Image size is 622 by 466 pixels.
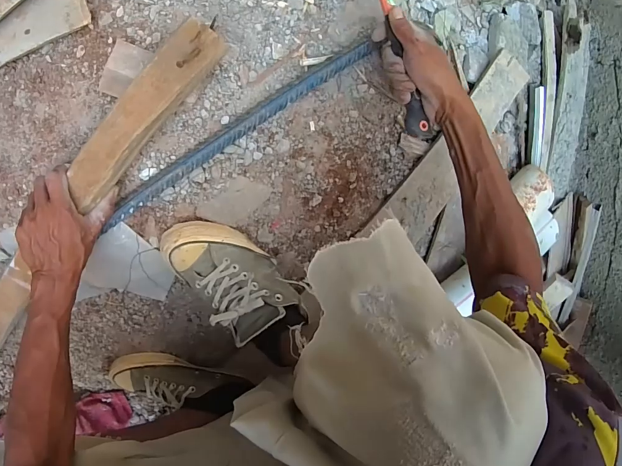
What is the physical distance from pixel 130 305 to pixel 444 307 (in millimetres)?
487

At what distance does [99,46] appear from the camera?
0.34 meters

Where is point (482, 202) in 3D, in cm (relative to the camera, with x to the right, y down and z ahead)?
(18.4, -2.8, 37.2)

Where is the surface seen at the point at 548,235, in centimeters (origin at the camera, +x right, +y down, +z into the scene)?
(46.3, 1.2, 62.4)

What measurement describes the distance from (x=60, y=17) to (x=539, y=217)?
755 millimetres

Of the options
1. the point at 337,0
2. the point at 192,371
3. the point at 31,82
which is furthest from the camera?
the point at 192,371

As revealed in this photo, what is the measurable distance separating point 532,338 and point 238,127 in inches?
14.76

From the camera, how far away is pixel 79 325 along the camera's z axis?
51.2 cm

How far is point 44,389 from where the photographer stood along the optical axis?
286 mm

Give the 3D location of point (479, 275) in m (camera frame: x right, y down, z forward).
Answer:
(0.183, 0.046, 0.377)

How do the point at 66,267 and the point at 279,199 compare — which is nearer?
the point at 66,267

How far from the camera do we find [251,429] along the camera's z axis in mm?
250

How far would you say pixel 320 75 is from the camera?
43.3 centimetres

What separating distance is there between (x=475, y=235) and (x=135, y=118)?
37.1 cm

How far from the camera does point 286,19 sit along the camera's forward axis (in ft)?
1.42

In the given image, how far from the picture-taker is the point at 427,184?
0.55 meters

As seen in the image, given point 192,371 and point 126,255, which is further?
point 192,371

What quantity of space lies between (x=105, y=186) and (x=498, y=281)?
430mm

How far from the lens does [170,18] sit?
1.226 feet

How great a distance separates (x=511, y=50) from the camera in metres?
0.53

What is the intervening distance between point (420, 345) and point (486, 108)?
0.48m

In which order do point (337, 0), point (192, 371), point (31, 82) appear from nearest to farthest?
point (31, 82)
point (337, 0)
point (192, 371)

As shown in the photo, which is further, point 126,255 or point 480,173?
point 126,255
